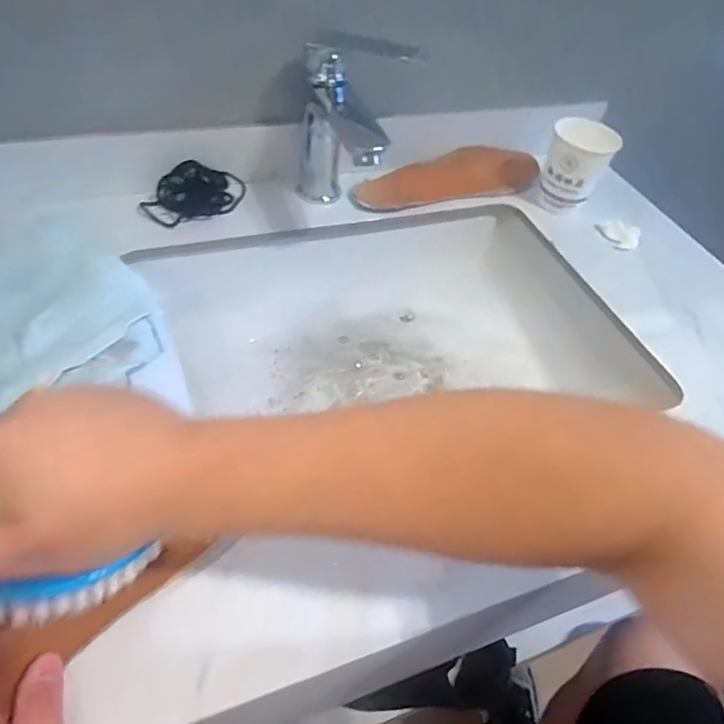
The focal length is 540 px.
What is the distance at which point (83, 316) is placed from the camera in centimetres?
43.3

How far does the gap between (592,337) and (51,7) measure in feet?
1.95

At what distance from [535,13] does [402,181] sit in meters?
0.41

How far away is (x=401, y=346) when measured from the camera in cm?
59.6

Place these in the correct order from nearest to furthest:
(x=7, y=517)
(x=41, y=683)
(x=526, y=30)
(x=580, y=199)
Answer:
(x=7, y=517) < (x=41, y=683) < (x=580, y=199) < (x=526, y=30)

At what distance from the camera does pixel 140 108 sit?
1.801 feet

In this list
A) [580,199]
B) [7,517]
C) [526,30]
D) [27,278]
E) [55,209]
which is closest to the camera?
[7,517]

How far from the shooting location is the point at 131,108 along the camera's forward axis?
548 millimetres

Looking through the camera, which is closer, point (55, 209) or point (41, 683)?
point (41, 683)

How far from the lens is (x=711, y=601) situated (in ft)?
0.68

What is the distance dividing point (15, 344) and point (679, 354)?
0.58 meters

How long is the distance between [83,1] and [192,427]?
46.0 cm

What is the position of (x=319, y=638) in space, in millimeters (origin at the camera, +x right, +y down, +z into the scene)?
(-25, 163, 321)

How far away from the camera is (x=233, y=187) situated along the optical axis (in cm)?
57.6

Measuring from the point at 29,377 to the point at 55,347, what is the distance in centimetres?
3.2

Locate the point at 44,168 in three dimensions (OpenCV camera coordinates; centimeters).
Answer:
(-30.7, -18.7, 52.6)

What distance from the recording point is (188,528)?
0.804 ft

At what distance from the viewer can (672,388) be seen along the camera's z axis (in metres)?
0.49

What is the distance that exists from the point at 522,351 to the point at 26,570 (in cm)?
49.1

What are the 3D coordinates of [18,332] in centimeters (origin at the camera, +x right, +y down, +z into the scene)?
(-26.0, -2.2, 41.1)

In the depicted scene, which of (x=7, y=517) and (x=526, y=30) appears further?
(x=526, y=30)

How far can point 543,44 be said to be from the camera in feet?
2.67

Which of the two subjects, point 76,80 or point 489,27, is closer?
point 76,80
